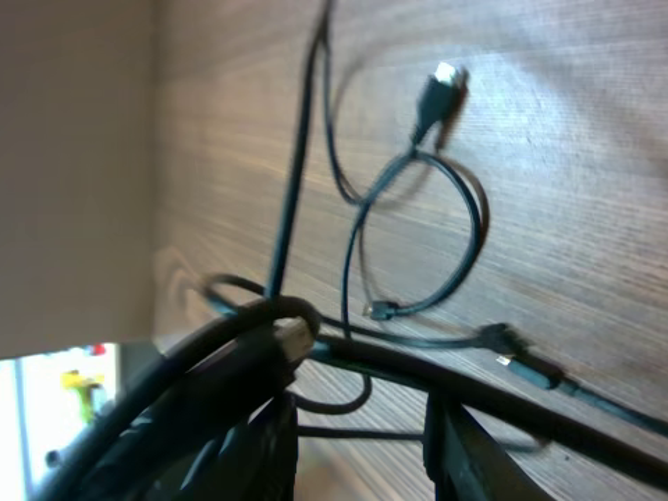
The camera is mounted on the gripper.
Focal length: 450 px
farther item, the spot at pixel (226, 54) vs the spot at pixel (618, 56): spot at pixel (226, 54)
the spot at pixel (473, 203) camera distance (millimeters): 276
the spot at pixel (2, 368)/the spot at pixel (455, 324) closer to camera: spot at pixel (455, 324)
